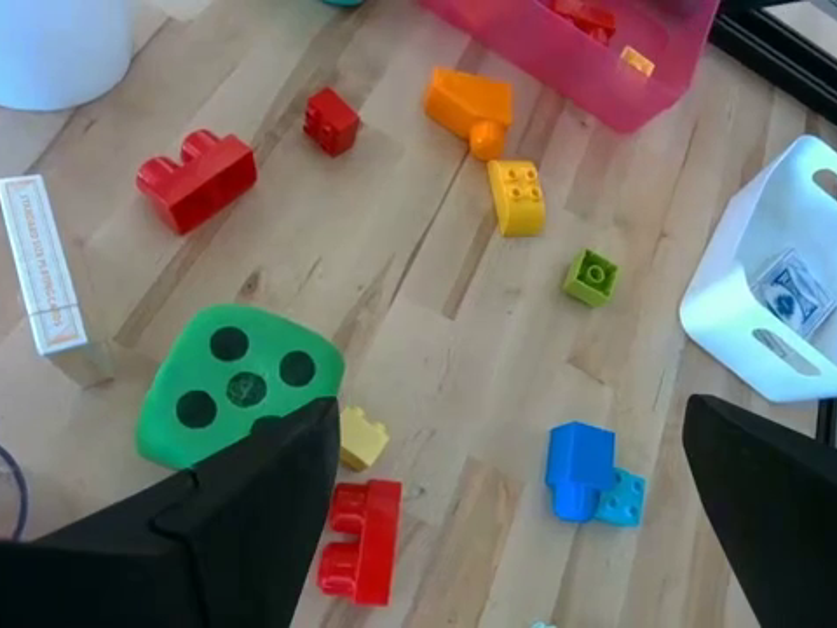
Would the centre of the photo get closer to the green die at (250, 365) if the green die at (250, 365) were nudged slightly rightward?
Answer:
yes
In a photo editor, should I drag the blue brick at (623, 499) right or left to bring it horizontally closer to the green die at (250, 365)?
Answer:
left
